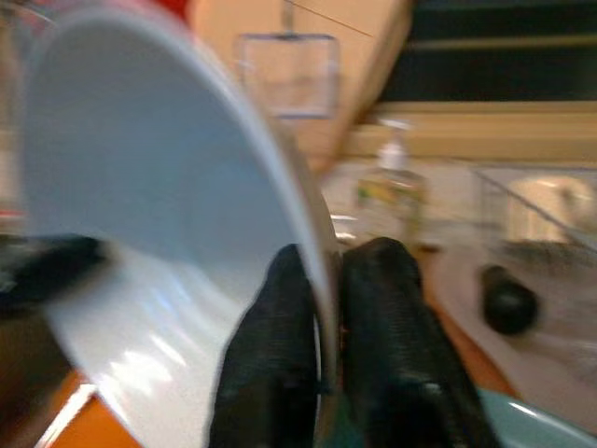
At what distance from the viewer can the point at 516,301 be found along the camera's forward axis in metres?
0.303

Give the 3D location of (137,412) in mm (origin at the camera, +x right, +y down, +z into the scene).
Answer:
(-70, 83, 162)

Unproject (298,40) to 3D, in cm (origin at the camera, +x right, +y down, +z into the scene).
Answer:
(0.0, -22.6, 46.9)

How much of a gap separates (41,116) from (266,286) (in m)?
0.127

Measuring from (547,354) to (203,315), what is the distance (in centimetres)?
28.2

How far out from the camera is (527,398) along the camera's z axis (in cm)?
26.2

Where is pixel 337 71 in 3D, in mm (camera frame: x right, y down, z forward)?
(49, -193, 482)

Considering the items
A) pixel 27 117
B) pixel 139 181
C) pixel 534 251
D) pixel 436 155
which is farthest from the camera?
pixel 436 155

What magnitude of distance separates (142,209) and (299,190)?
5.04 inches

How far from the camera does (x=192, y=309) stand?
17.6cm

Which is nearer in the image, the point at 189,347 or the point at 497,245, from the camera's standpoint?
the point at 189,347

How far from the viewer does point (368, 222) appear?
434 millimetres

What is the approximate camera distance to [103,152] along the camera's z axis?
16.0cm

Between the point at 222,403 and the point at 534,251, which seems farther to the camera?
the point at 534,251

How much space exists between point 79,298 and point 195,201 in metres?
0.077

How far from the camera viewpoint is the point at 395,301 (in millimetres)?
65

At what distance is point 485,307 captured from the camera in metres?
0.323

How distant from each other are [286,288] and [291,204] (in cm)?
1.6

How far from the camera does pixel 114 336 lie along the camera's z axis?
0.178 metres

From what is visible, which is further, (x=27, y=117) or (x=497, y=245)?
(x=497, y=245)

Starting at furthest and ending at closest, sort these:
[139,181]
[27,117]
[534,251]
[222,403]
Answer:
[534,251] > [139,181] > [27,117] > [222,403]

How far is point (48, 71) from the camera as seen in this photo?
12.1 centimetres

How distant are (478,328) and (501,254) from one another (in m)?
0.149
